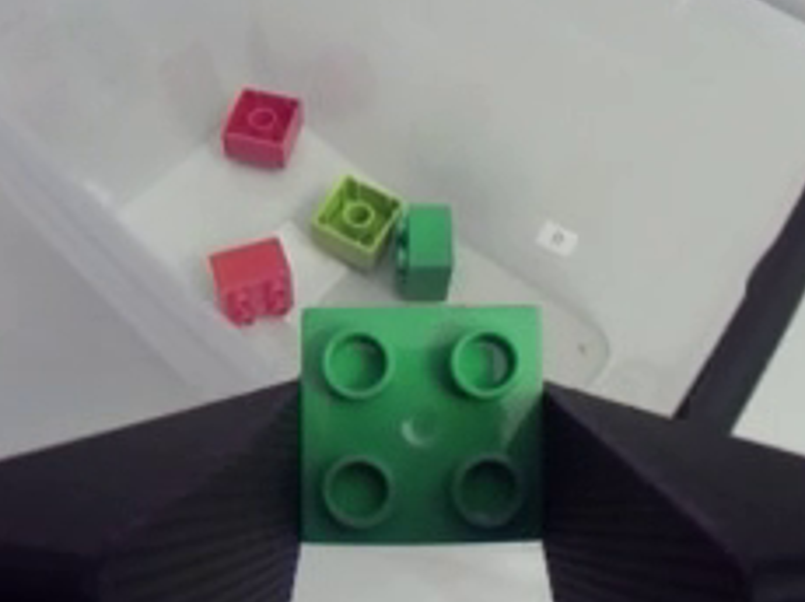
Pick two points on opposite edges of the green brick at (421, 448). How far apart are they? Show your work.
True size ≈ 3.0 cm
Opposite edges: (421, 302), (421, 544)
Apparent size = 544 - 302 = 242 px
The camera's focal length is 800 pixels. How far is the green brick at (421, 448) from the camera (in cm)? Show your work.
Distance = focal length × true size / apparent size = 800 × 3.0 / 242 = 9.9 cm
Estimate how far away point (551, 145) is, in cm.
31.3
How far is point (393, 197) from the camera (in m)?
0.361
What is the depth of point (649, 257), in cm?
31.0
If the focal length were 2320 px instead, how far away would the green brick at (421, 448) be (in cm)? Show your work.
Distance = focal length × true size / apparent size = 2320 × 3.0 / 242 = 28.8 cm
